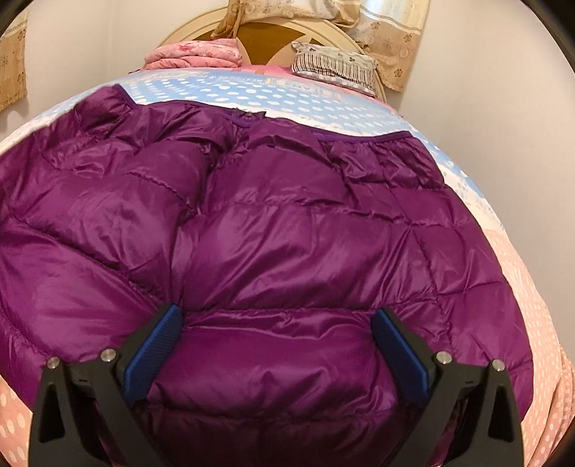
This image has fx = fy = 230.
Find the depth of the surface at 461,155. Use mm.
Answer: 1298 mm
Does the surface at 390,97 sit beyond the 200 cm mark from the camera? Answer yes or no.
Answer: No
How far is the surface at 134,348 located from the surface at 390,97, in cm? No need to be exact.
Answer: 193 cm
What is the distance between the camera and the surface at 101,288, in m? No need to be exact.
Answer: 0.08 m
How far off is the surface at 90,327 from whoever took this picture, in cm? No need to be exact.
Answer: 6 cm
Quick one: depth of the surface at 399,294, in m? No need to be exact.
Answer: 0.11 m
